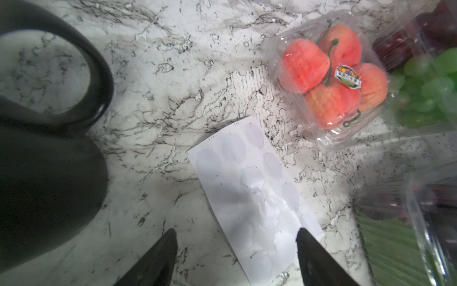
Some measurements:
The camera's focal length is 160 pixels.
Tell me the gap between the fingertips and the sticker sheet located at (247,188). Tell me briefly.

Roughly 4 centimeters.

